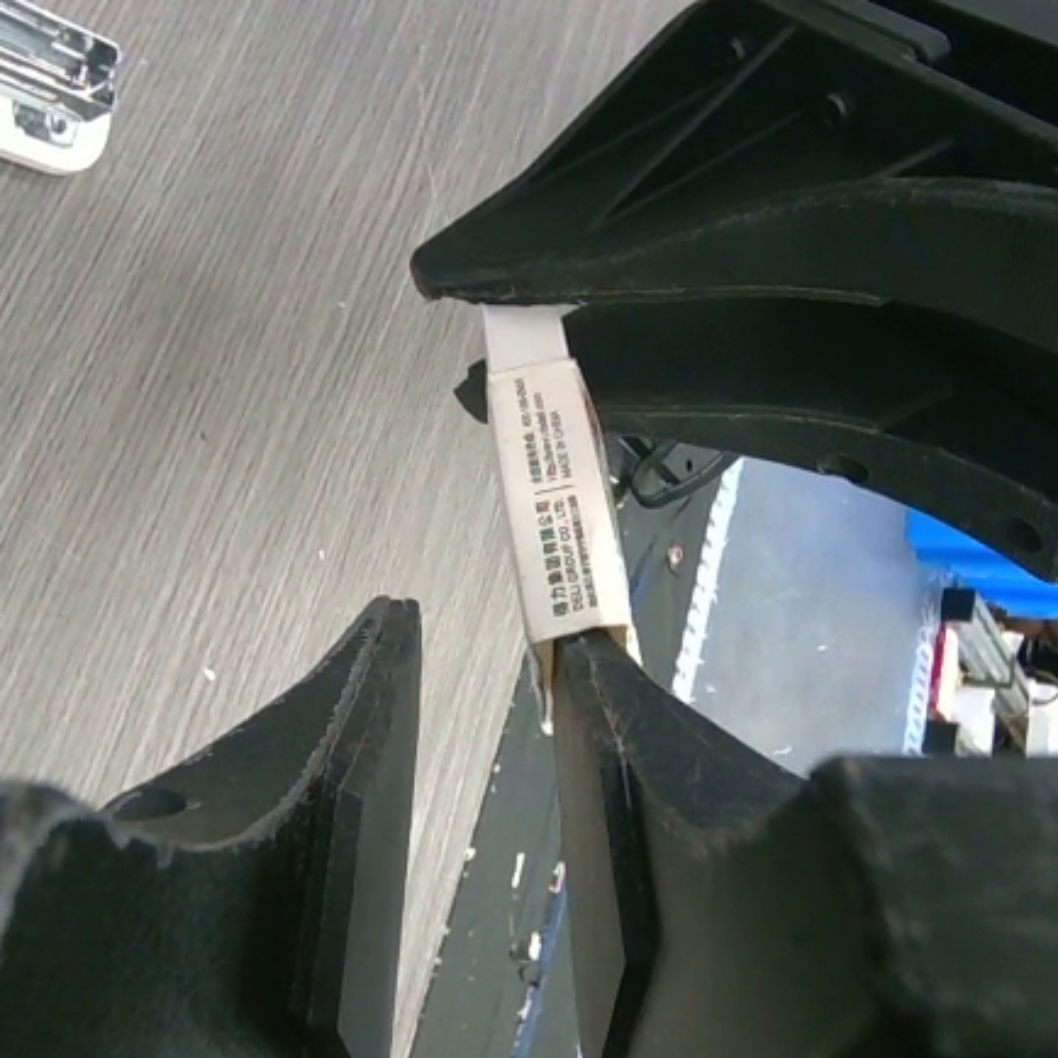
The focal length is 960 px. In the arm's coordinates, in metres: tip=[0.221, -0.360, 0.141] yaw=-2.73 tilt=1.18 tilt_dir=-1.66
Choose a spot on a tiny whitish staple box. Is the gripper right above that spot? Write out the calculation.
Tiny whitish staple box: pixel (569, 561)
Going straight down, the gripper lands at: (90, 603)
Error right in the picture ≈ -0.001 m
Error up in the picture ≈ 0.009 m
Picture right, in the arm's axes = (cos(yaw), sin(yaw)) = (cos(-2.73), sin(-2.73)) = (-0.916, -0.400)
Picture up, in the arm's axes = (-sin(yaw), cos(yaw)) = (0.400, -0.916)
Move = error right * picture right + error up * picture up = -0.001 * (-0.916, -0.400) + 0.009 * (0.400, -0.916) = (0.005, -0.008) m
New position = tip + move = (0.221, -0.360) + (0.005, -0.008) = (0.226, -0.368) m
Length of the move = sqrt(0.005^2 + (-0.008)^2) = 0.009 m
Lined up (within 0.02 m)? 0.009 < 0.02, so yes
